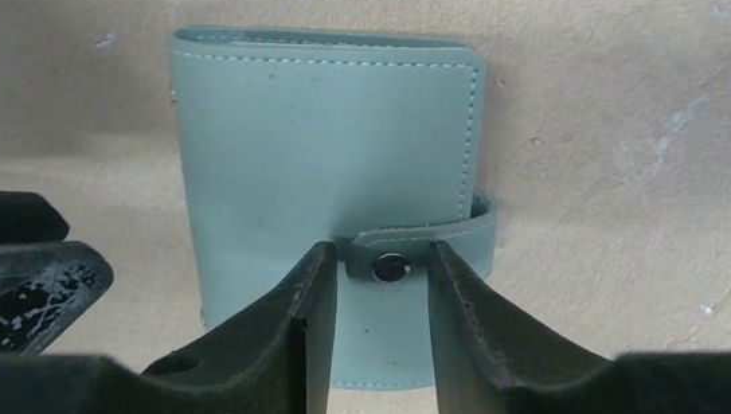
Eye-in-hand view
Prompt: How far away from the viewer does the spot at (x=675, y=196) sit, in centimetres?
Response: 15.9 cm

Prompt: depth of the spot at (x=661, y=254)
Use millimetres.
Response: 168 mm

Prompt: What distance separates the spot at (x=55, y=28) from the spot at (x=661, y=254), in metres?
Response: 0.179 m

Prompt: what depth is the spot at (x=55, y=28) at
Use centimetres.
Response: 15.3 cm

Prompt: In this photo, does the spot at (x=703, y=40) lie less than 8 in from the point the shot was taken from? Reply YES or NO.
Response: YES

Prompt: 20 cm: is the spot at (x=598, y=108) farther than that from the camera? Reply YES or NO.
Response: NO

